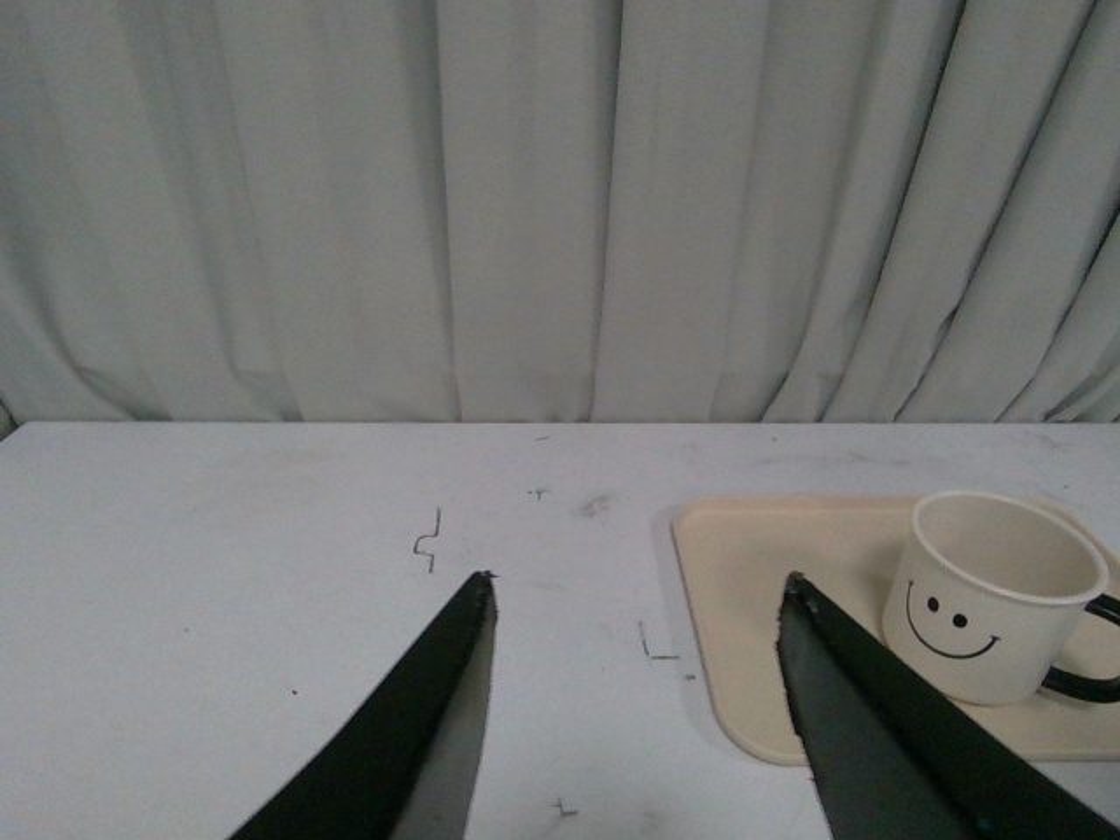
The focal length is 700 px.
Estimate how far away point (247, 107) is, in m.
0.464
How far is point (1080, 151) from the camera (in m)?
0.488
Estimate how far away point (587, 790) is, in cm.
34.0
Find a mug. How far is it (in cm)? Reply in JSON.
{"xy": [1017, 613], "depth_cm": 33.6}
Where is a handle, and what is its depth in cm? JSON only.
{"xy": [1091, 690], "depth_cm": 36.7}
